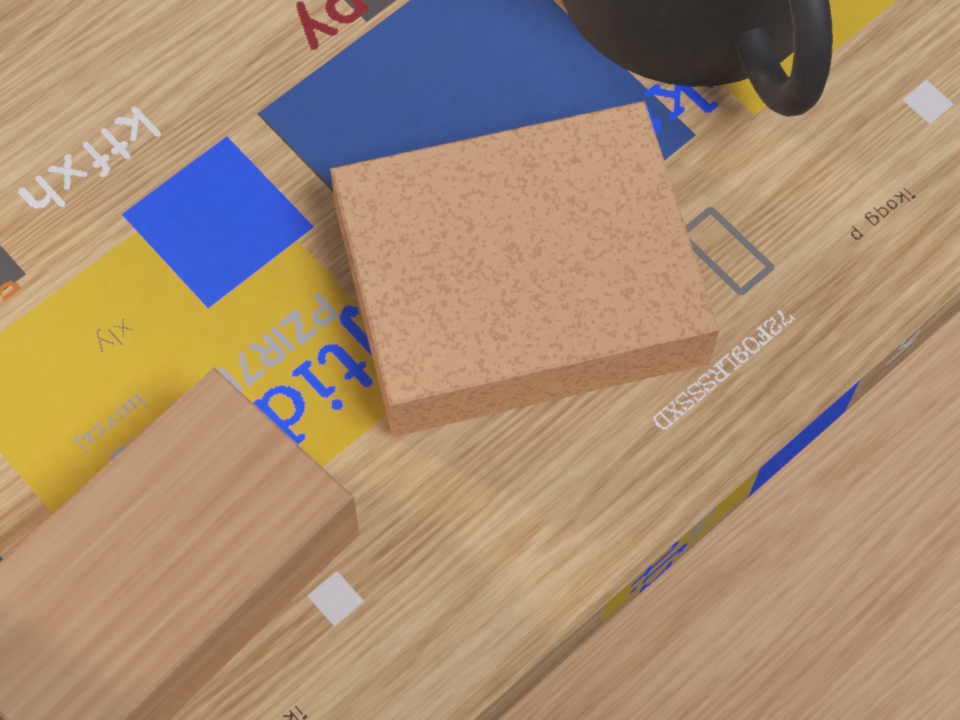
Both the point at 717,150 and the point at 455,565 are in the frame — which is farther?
the point at 717,150

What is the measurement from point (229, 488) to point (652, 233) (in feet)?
0.439

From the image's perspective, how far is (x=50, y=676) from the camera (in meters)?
0.477

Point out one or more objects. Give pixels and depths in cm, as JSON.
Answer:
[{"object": "box", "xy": [522, 268], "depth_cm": 53.0}]

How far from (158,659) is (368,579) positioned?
6.6cm

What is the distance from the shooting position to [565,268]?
530mm

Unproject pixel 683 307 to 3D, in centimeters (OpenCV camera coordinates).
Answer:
(5.4, -1.4, 52.6)

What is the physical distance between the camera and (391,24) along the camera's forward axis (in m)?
0.589

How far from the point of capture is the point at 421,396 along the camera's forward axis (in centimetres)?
51.6

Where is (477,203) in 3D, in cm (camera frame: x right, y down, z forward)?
(-0.1, -4.3, 53.8)

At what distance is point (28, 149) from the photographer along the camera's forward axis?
571 mm

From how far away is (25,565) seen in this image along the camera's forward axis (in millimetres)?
488

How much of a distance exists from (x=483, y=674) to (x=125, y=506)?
0.334 ft

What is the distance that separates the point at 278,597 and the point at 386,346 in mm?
71

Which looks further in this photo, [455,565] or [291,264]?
[291,264]

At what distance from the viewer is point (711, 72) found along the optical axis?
57.4cm

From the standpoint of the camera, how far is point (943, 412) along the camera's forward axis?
1.499 m

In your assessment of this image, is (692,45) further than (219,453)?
Yes
